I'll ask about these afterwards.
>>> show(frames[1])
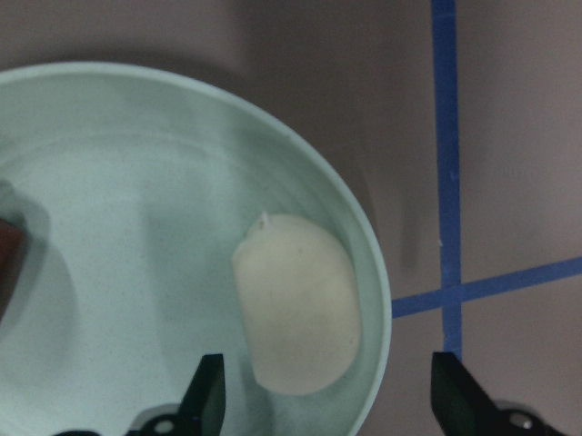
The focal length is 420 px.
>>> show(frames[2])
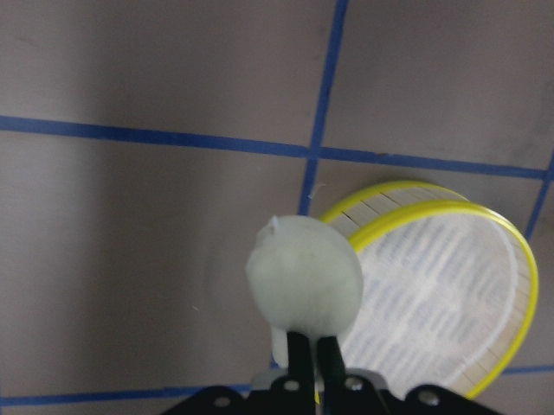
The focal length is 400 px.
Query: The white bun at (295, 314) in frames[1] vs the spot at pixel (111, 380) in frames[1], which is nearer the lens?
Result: The white bun at (295, 314) in frames[1]
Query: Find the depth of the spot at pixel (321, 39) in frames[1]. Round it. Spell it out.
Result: Fifteen centimetres
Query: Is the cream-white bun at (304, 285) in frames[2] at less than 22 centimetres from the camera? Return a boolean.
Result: True
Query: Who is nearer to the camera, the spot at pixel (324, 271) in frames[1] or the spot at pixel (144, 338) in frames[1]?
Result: The spot at pixel (324, 271) in frames[1]
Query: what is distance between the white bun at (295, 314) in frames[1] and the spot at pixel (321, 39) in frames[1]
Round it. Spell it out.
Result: Ten centimetres
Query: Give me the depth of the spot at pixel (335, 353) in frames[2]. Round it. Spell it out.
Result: Fourteen centimetres
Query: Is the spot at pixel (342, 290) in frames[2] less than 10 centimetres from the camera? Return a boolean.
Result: False
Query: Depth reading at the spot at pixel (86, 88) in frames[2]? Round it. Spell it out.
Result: Twenty-eight centimetres
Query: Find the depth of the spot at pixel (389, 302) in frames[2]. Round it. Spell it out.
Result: Thirty-six centimetres
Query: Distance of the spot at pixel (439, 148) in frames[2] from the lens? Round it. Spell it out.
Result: Thirty-five centimetres
